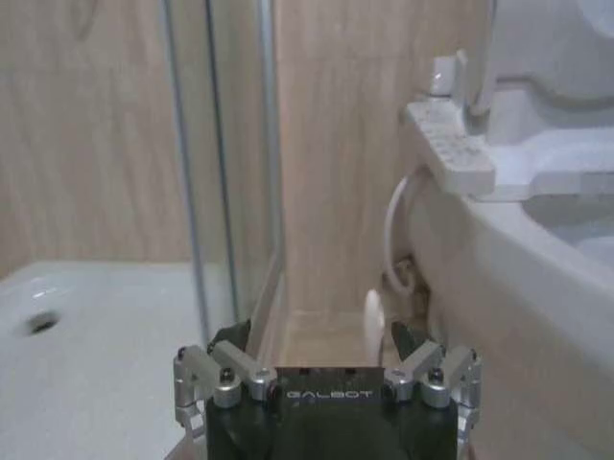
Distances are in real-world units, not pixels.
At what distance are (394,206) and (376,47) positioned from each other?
320 millimetres

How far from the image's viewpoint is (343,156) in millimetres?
817

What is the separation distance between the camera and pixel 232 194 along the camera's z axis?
1.878 ft

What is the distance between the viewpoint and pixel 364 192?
84.8 centimetres

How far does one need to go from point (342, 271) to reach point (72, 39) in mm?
853

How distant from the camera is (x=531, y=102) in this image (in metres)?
0.482

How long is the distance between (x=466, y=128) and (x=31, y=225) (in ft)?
3.736

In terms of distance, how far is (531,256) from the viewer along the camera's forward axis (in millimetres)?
381

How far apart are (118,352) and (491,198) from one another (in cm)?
71.3

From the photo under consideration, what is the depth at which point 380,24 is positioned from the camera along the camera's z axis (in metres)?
0.758

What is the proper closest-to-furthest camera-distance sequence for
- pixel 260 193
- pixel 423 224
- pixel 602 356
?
1. pixel 602 356
2. pixel 423 224
3. pixel 260 193

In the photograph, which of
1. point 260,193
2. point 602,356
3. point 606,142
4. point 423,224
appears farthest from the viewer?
point 260,193

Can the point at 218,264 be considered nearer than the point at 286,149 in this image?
Yes

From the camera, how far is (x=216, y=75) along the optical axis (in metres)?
0.438

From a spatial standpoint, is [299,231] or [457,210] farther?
[299,231]

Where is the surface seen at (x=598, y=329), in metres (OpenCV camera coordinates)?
(0.297, 0.074, 0.311)

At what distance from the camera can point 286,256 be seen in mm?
869

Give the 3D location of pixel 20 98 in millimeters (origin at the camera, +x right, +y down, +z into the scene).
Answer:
(-761, -268, 827)

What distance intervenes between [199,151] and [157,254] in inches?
24.04

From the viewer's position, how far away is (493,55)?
0.470 metres

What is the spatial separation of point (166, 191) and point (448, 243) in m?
0.750

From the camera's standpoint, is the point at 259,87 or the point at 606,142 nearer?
the point at 606,142

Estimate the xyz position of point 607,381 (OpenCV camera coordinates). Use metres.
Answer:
(0.301, 0.112, 0.306)
